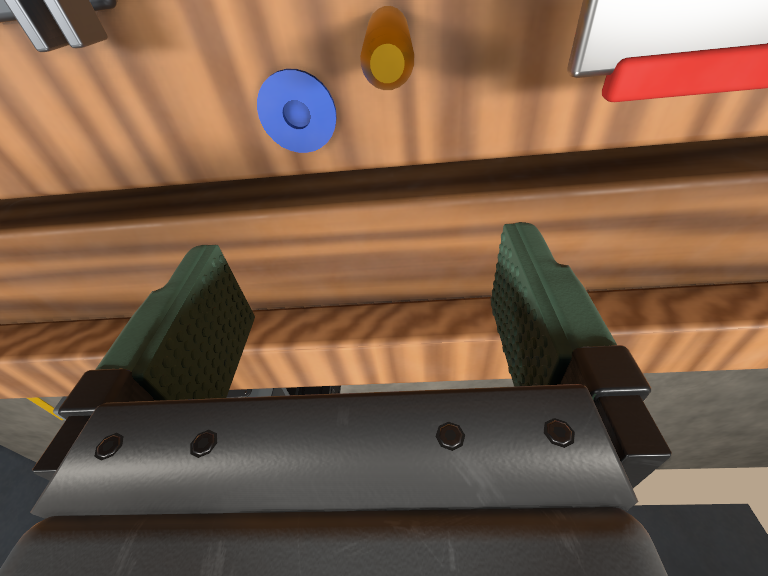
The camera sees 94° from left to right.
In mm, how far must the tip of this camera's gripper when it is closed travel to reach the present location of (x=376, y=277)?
240

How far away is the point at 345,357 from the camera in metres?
0.368

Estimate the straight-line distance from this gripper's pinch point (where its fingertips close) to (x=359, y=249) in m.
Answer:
0.217

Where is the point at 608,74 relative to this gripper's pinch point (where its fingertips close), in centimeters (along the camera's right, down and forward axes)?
(12.0, -10.2, 4.7)

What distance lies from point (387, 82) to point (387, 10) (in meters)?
0.066

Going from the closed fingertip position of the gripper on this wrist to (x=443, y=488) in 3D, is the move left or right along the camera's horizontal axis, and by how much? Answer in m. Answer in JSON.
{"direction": "right", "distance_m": 0.016}

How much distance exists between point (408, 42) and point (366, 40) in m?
0.019

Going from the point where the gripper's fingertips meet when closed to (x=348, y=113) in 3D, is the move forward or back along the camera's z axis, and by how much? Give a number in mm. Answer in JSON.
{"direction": "forward", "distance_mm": 127}

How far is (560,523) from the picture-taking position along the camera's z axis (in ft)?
0.162

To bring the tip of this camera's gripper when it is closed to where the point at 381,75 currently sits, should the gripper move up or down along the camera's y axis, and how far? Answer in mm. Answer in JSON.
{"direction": "up", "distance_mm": 96}

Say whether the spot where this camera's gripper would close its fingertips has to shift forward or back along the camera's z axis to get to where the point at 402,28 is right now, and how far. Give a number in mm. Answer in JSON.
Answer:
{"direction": "forward", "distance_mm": 41}

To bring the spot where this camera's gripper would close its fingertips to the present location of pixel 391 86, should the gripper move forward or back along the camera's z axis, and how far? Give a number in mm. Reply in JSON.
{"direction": "forward", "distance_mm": 44}

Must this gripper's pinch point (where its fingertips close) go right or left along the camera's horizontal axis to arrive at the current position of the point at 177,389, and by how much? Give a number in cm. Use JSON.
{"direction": "left", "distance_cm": 4.8}

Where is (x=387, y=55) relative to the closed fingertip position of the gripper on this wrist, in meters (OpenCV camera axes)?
(0.009, -0.102, 0.032)

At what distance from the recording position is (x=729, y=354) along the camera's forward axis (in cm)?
35.7

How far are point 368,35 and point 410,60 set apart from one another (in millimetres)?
22

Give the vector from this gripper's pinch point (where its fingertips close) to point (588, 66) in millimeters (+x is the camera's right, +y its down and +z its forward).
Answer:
(108, -104, 44)

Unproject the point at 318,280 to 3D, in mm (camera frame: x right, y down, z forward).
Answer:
(-69, -8, 375)

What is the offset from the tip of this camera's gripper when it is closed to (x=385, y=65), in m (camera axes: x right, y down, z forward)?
(0.008, -0.099, 0.035)

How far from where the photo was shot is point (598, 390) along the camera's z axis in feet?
0.227
